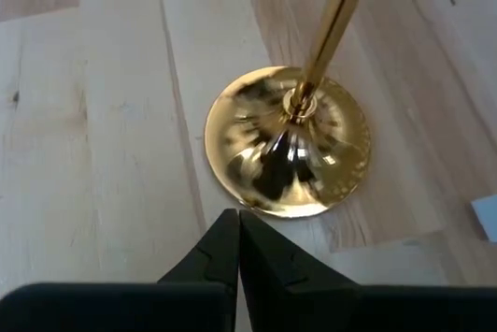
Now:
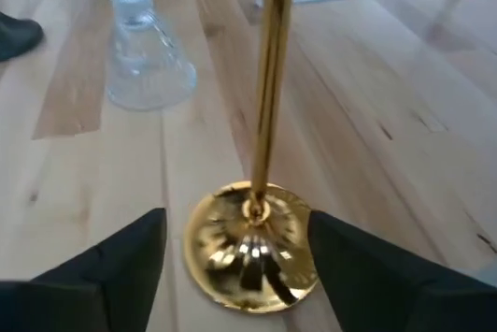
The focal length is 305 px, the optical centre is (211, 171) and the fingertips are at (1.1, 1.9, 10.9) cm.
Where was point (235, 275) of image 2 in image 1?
[265, 175]
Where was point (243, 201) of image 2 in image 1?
[281, 92]
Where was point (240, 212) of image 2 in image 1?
[279, 105]
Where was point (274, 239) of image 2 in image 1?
[316, 142]
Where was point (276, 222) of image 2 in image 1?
[320, 119]
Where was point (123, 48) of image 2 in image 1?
out of view
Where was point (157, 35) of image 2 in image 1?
out of view
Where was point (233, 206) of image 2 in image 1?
[268, 99]
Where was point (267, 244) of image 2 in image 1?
[307, 147]
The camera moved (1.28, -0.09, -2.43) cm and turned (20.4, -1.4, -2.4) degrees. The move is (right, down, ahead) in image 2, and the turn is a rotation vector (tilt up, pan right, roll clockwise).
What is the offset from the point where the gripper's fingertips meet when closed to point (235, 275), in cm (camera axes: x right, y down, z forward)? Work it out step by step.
Match in image 1: (265, 175)
Lens distortion: small
Without the rotation = (265, 175) rotated by (-20.4, 1.4, 2.4) degrees = (274, 292)
Disparity in x = 274 - 235 = 39 px
Pixels from centre = 274 - 211 = 63 px
Depth = (focal length * move right - pixels from centre * move ahead) / disparity = (305 * 1.28 - 63 * (-2.43)) / 39 = (390.4 - (-153.09)) / 39 = 543.49 / 39 = 13.9 cm
Right of the camera = (x - centre x) * depth / focal length = (235 - 211) * 13.9 / 305 = 1.1 cm
Down from the camera = (y - centre y) * depth / focal length = (275 - 171) * 13.9 / 305 = 4.7 cm
From the fingertips = (right, down, depth) - fingertips = (1.1, 4.7, 13.9) - (1.1, 1.9, 10.9) = (0.0, 2.8, 3.0) cm
Would closing now pinch that exact spot? no
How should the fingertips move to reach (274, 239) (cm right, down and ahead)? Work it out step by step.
Match in image 1: (316, 142)
Lens distortion: small
Without the rotation = (316, 142) rotated by (-20.4, 1.4, 2.4) degrees = (327, 258)
Disparity in x = 327 - 274 = 53 px
Pixels from centre = 327 - 211 = 116 px
Depth = (focal length * move right - pixels from centre * move ahead) / disparity = (305 * 1.28 - 116 * (-2.43)) / 53 = (390.4 - (-281.88)) / 53 = 672.28 / 53 = 12.7 cm
Right of the camera = (x - centre x) * depth / focal length = (274 - 211) * 12.7 / 305 = 2.6 cm
Down from the camera = (y - centre y) * depth / focal length = (239 - 171) * 12.7 / 305 = 2.8 cm
From the fingertips = (right, down, depth) - fingertips = (2.6, 2.8, 12.7) - (1.1, 1.9, 10.9) = (1.5, 0.9, 1.8) cm
Would closing now pinch that exact spot? maybe
